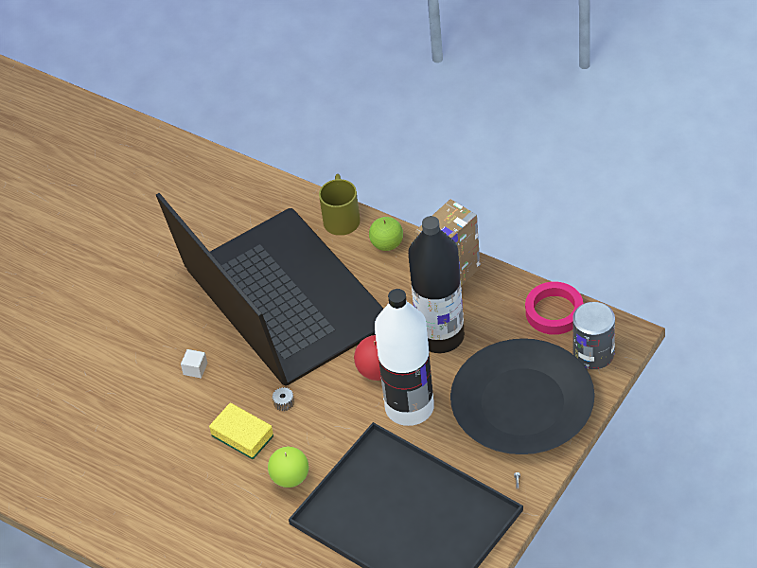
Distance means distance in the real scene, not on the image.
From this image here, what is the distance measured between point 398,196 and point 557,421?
4.929ft

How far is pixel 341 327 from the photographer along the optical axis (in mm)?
3766

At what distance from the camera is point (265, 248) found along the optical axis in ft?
12.80

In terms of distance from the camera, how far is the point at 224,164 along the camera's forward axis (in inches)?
160.18

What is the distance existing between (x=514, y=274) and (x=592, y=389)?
0.32 meters

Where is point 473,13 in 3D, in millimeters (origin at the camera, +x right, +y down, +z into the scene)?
(251, -713, 5400)

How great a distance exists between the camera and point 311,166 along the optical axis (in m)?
5.09

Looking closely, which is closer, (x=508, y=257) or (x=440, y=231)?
(x=440, y=231)

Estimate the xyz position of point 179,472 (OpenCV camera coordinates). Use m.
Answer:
(-0.350, 0.332, 3.600)

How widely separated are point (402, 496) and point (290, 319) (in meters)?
0.45

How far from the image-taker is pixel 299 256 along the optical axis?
3.88 m

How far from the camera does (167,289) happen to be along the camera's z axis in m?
3.87

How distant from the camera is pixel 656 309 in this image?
4.72 metres

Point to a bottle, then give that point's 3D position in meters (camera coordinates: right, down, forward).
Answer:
[404, 361], at (0.044, 0.131, 3.482)

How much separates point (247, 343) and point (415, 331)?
447 mm

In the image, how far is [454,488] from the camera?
353.1cm

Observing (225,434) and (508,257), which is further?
(508,257)
